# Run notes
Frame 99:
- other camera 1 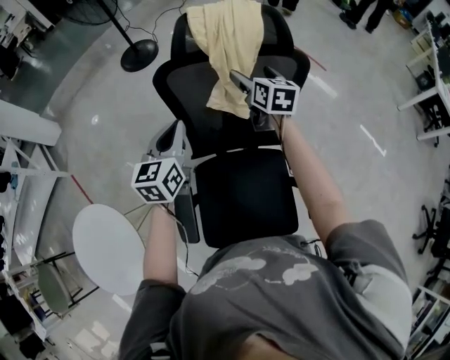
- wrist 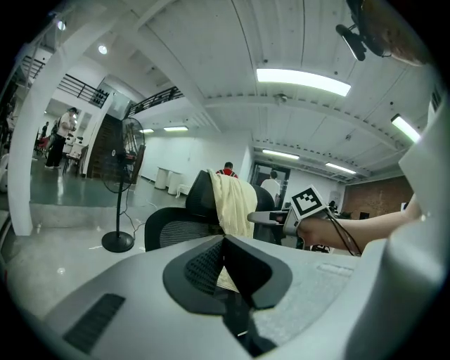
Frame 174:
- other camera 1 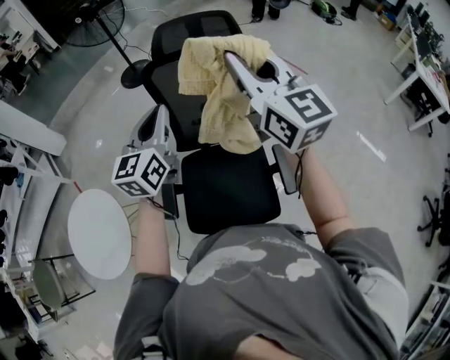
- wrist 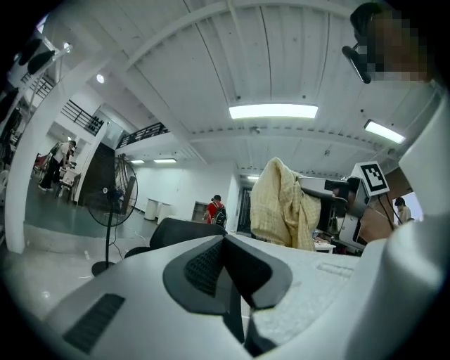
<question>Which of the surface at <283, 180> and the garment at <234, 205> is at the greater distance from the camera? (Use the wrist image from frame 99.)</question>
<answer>The surface at <283, 180>.</answer>
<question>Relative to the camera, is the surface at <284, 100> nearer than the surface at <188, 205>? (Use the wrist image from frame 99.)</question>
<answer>nope</answer>
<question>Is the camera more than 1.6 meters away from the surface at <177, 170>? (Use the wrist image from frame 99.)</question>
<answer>yep</answer>
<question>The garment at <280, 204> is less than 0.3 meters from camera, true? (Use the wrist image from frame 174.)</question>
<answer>yep</answer>
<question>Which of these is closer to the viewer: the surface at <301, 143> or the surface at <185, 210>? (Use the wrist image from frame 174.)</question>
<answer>That's the surface at <301, 143>.</answer>
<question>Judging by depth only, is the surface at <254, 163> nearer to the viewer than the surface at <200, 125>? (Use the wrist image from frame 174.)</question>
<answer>nope</answer>
